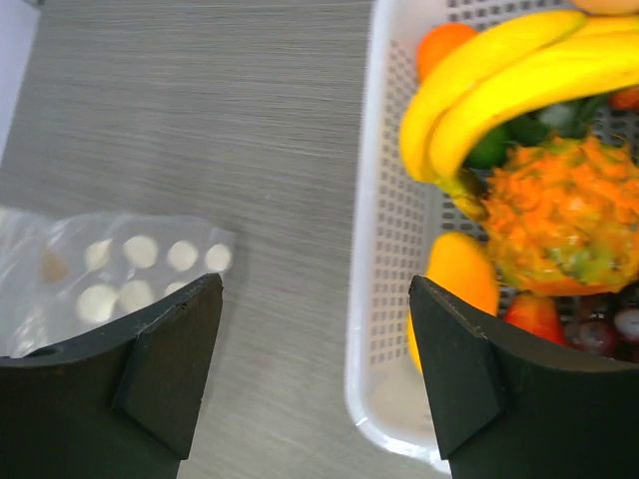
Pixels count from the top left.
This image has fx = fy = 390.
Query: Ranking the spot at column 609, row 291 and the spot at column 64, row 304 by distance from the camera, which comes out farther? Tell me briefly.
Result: Probably the spot at column 64, row 304.
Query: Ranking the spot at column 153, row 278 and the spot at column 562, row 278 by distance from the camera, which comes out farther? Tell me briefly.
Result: Probably the spot at column 153, row 278.
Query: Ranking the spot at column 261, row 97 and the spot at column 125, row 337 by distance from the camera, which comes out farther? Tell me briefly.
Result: Probably the spot at column 261, row 97.
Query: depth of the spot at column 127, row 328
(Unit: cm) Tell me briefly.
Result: Roughly 9.1 centimeters from the viewpoint.
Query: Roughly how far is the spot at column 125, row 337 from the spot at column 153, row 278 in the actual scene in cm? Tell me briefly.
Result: approx 43.3 centimeters
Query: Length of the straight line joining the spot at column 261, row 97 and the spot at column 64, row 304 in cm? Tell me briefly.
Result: It comes to 39.6 centimeters.
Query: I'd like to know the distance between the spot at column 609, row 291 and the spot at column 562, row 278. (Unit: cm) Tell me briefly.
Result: It's about 4.5 centimeters.
